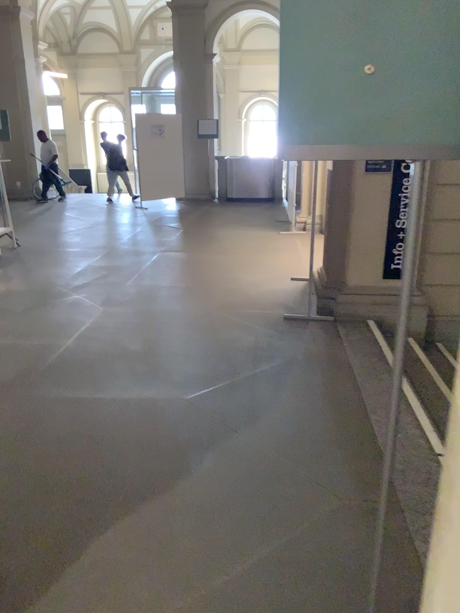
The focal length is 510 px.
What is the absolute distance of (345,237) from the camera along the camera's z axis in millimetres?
4199

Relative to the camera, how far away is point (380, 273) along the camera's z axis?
415cm

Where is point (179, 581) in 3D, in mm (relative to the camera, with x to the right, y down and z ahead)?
(-176, 951, 1750)

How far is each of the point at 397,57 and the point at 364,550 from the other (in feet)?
5.53

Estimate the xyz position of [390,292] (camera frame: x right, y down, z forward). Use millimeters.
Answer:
(1307, -103, 4180)

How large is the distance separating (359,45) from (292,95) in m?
0.13

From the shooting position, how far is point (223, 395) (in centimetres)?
303

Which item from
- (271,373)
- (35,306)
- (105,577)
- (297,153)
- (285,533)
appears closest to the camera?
(297,153)

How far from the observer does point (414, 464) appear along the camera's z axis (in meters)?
2.31

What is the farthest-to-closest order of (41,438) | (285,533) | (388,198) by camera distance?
(388,198), (41,438), (285,533)

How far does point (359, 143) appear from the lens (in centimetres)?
87

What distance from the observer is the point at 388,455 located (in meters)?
1.12

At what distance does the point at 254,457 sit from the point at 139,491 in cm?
56

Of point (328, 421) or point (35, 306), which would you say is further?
point (35, 306)

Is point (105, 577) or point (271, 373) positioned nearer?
point (105, 577)

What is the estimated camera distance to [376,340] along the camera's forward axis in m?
3.78

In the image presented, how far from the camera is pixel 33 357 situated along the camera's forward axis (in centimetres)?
359

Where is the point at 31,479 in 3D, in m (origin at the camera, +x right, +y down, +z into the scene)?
(-0.90, 0.78, 2.29)

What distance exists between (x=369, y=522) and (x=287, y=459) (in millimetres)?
506

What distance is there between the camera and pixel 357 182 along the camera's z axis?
400 cm

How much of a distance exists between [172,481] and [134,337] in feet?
5.80

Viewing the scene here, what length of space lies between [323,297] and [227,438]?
207 cm

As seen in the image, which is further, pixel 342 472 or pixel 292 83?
pixel 342 472
